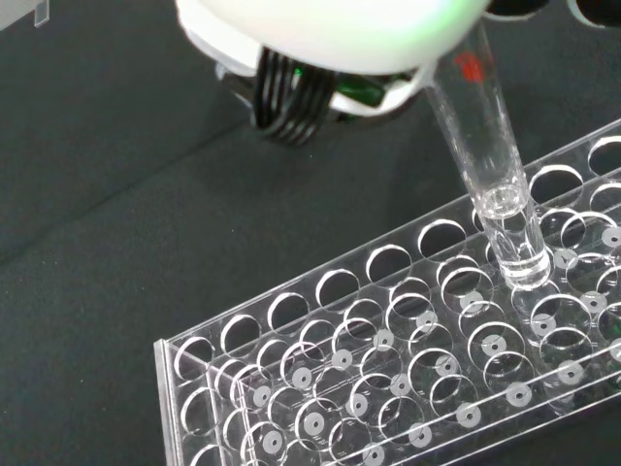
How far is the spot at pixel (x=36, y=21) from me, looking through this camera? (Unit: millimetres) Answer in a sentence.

Seen from the camera, the spot at pixel (x=36, y=21) lies at a depth of 629 mm.

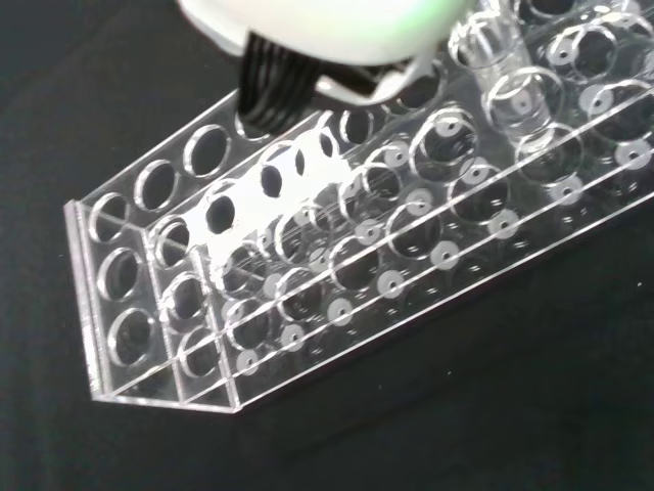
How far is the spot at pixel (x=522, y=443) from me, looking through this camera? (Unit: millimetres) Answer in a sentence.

Seen from the camera, the spot at pixel (x=522, y=443) lies at a depth of 203 mm.

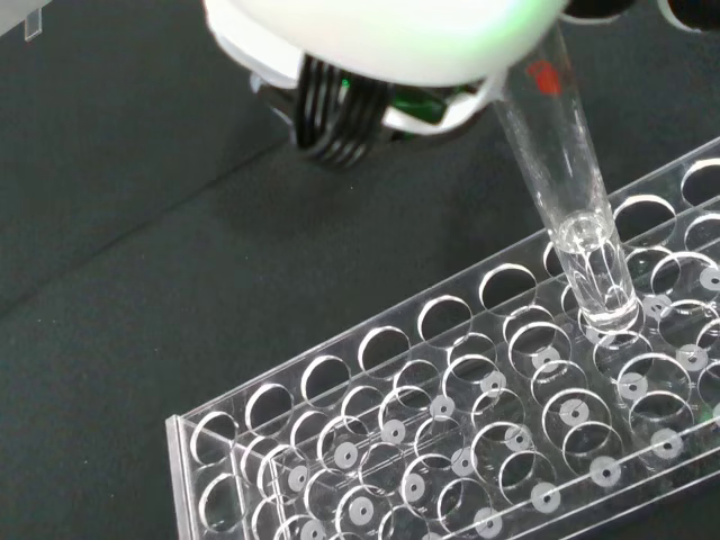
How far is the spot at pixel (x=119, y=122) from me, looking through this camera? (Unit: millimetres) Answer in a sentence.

Seen from the camera, the spot at pixel (x=119, y=122) lies at a depth of 493 mm.

